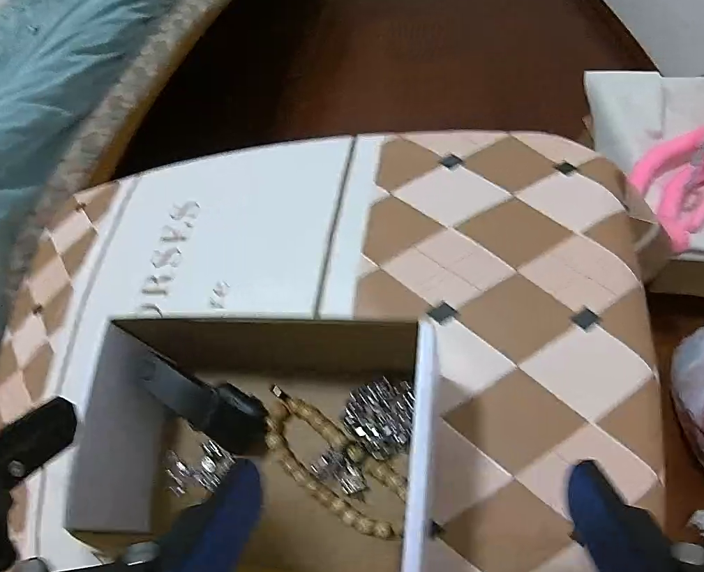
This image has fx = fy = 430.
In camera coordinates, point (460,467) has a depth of 199 mm.
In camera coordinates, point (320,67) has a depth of 1210 mm.
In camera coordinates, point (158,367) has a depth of 207 mm.
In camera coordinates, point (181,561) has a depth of 68 mm.
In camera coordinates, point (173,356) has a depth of 249 mm.
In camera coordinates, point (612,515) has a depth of 69 mm.
